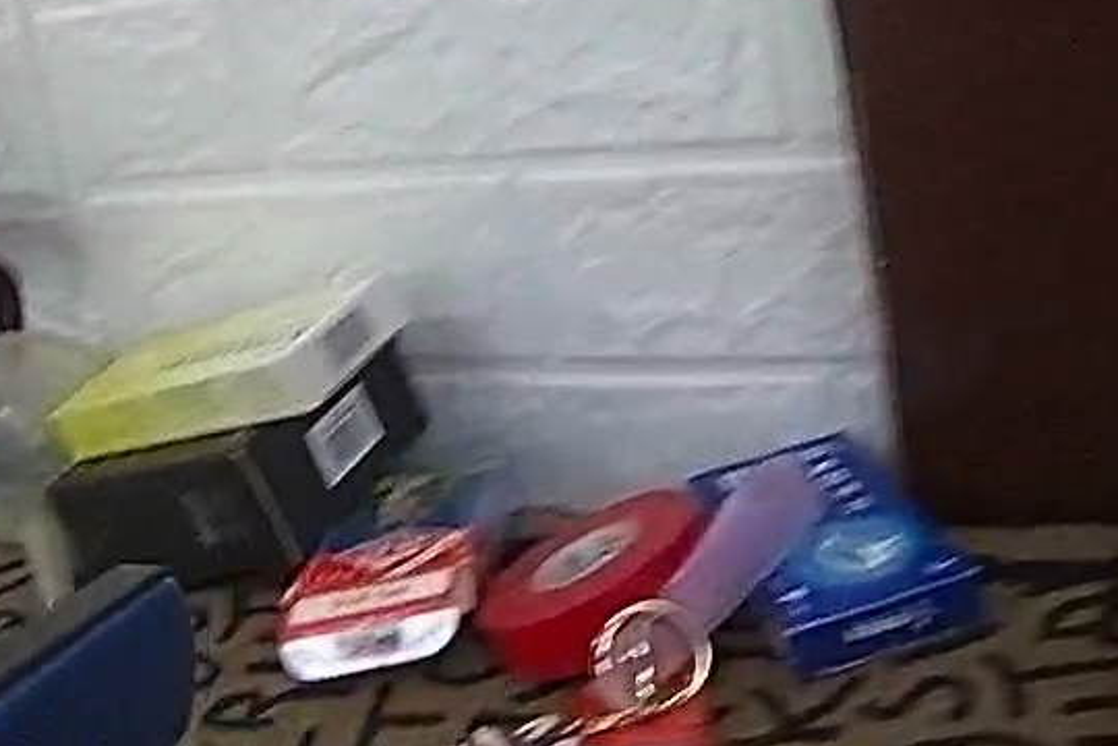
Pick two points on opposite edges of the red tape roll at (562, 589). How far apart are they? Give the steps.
Real size ≈ 6.9 cm
Edges: (504, 666), (665, 491)
Size in the image = √((665 − 504)² + (666 − 491)²) = 238 px
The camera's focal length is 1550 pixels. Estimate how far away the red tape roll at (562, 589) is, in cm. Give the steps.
Distance from the camera = focal length × real size / size in the image = 1550 × 6.9 / 238 = 44.9 cm
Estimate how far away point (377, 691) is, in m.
0.427
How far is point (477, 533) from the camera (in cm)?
46.4
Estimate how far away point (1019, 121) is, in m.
0.426
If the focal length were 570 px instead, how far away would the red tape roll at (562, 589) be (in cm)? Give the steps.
Distance from the camera = focal length × real size / size in the image = 570 × 6.9 / 238 = 16.5 cm
